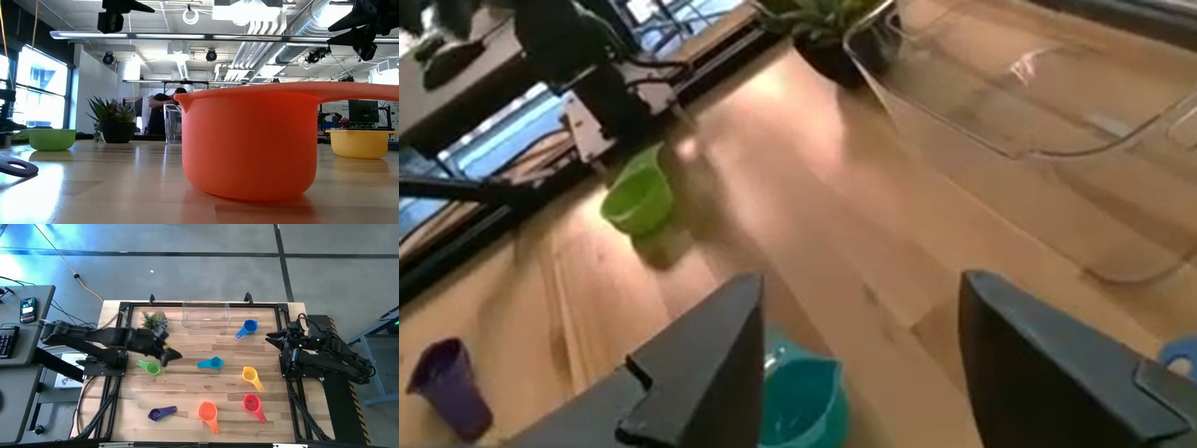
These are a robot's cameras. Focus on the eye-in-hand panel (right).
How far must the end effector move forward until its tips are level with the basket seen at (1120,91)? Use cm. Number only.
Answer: 38.9
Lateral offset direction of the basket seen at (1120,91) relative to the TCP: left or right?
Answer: right
